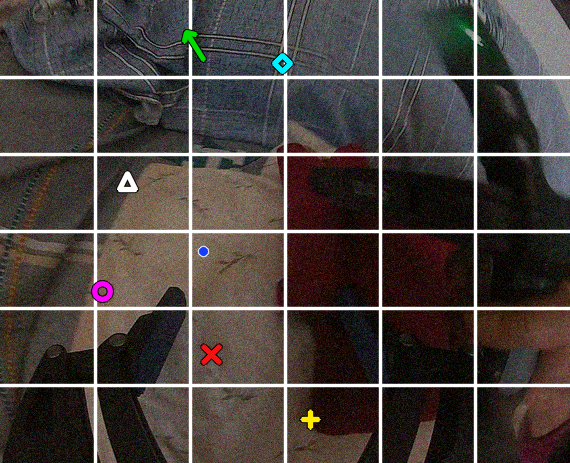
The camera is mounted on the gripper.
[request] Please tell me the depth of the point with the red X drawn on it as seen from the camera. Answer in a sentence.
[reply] It's 10.7 centimeters away.
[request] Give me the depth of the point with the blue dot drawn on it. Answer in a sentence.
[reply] The camera is 14.2 centimeters from the point with the blue dot drawn on it.
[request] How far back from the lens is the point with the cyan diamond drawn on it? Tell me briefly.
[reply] About 20.1 centimeters from the camera.
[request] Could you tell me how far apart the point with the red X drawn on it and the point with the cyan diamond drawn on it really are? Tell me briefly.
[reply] Approximately 25.0 centimeters.
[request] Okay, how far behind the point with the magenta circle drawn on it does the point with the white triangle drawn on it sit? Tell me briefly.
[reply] Close to 5.5 centimeters.
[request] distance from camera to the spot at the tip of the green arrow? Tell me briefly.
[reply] Roughly 15.4 centimeters.
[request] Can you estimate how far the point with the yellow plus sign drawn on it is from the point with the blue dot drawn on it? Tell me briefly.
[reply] Estimated: 11.7 centimeters.
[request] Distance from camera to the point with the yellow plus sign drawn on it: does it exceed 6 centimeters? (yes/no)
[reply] Yes
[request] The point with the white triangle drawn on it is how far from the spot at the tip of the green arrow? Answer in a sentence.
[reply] I'd say 14.9 centimeters.
